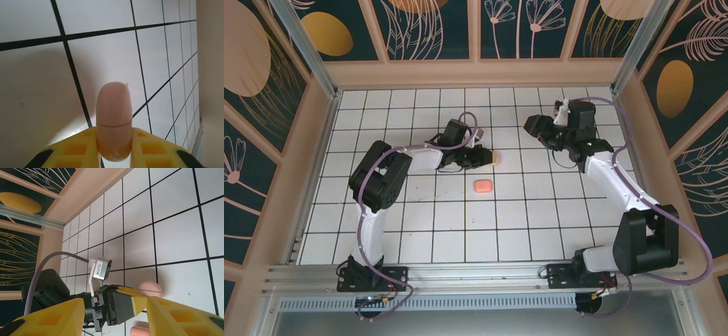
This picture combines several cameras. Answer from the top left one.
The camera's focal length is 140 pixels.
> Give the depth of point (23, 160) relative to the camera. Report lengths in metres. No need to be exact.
0.08 m
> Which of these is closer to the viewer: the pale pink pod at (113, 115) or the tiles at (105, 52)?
The pale pink pod
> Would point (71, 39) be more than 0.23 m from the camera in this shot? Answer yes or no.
No
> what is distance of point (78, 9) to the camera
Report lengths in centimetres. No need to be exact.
10 cm
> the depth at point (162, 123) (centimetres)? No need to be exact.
24 cm
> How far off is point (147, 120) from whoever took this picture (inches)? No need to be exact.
8 in
